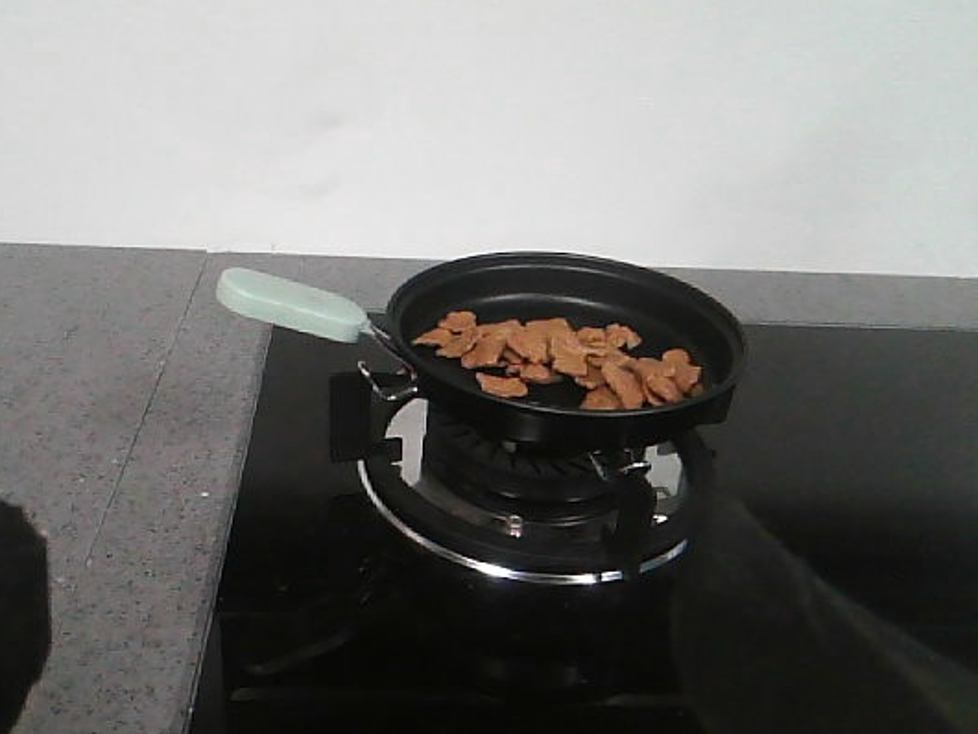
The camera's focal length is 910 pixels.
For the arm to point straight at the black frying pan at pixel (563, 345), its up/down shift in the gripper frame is 6 cm down.
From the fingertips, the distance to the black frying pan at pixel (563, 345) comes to 33 cm.
